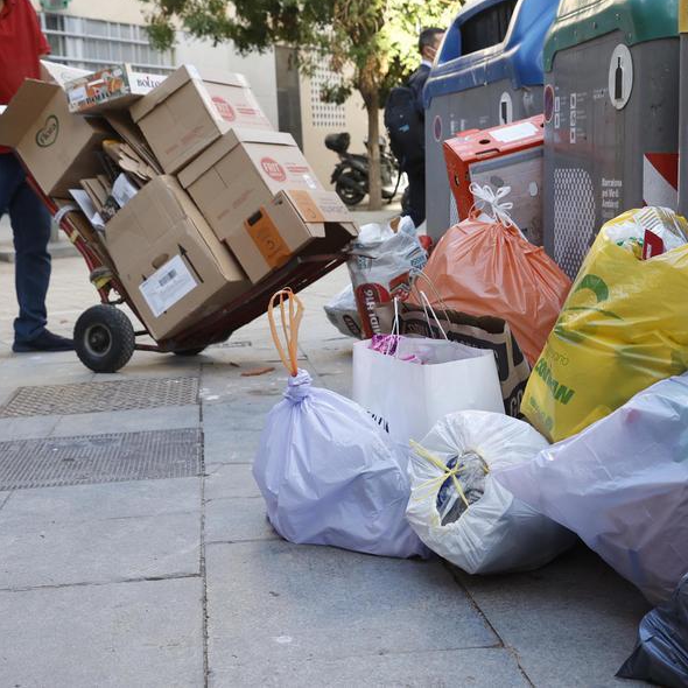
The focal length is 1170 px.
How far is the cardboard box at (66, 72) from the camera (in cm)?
527.0
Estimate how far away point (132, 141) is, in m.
5.031
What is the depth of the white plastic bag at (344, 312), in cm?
560.5
